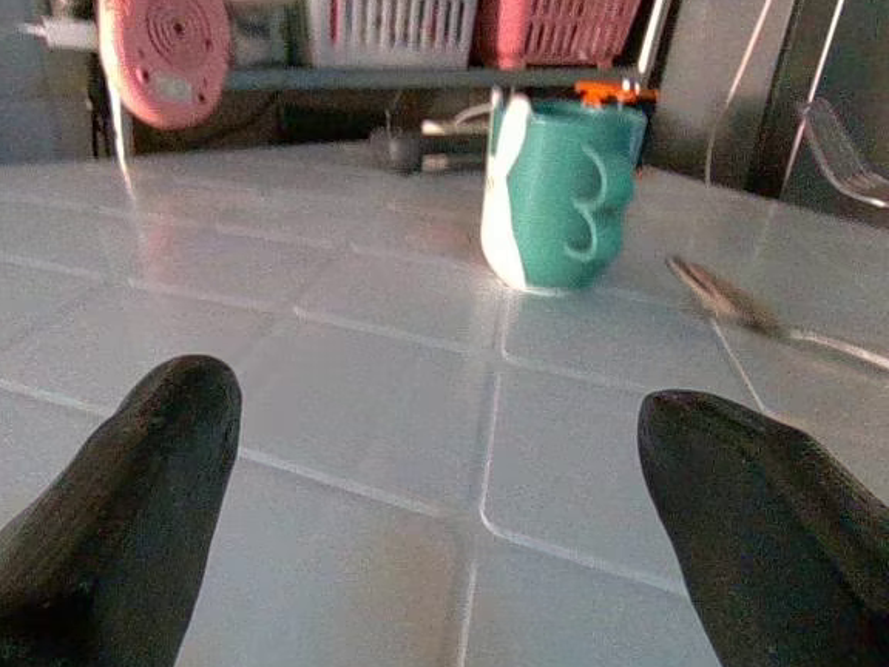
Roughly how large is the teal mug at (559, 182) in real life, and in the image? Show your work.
Actual span ~ 11.4 cm
Edge pixels: (546, 292), (570, 102)
Apparent span = sqrt((570 - 546)**2 + (292 - 102)**2) = 192 px
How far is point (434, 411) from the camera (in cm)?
23.7
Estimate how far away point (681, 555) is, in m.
0.088
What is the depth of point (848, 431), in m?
0.237
